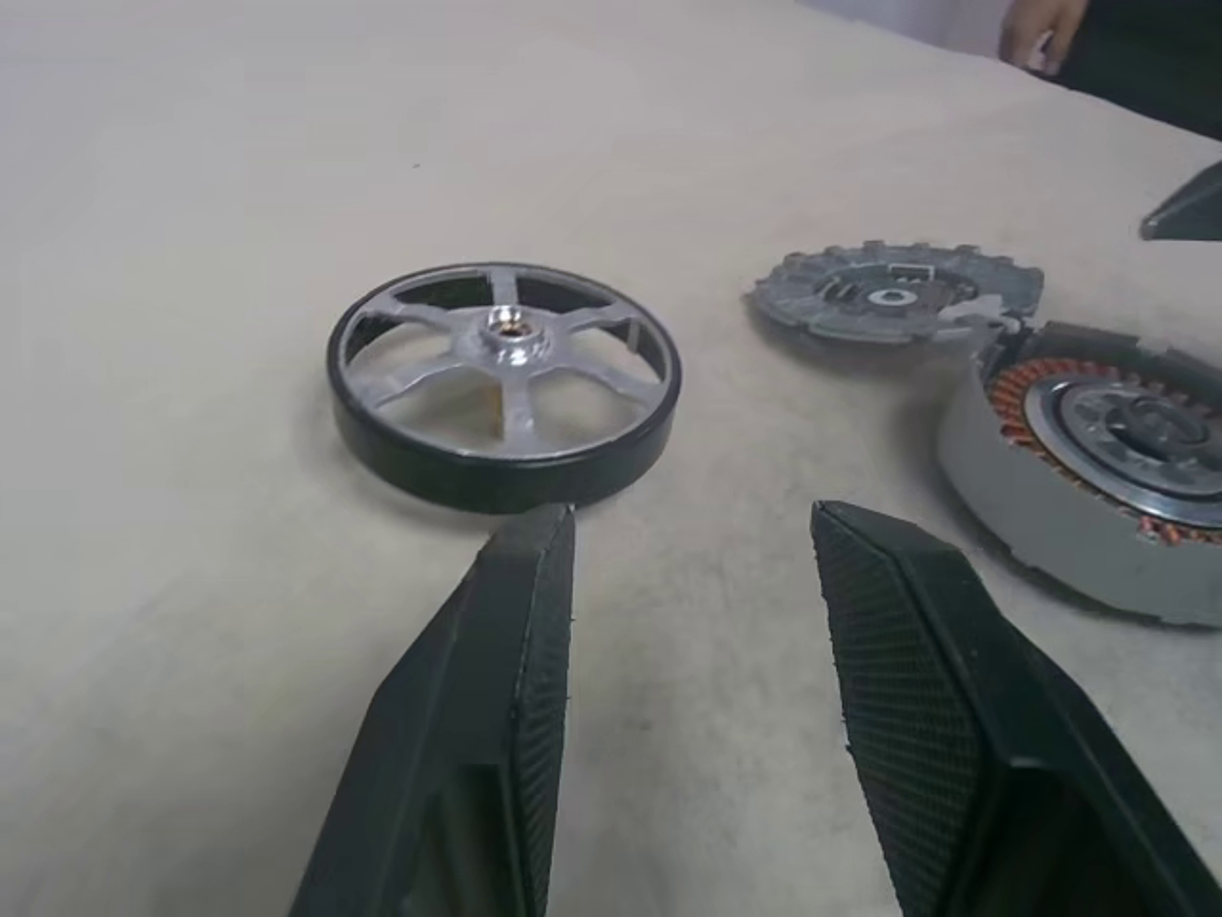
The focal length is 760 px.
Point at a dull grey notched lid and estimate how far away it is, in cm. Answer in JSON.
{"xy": [875, 295], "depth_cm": 24.7}
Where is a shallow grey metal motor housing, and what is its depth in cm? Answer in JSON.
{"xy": [1066, 530], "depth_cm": 17.0}
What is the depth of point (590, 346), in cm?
21.8
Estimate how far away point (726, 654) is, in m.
0.15
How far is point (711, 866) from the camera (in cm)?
12.1
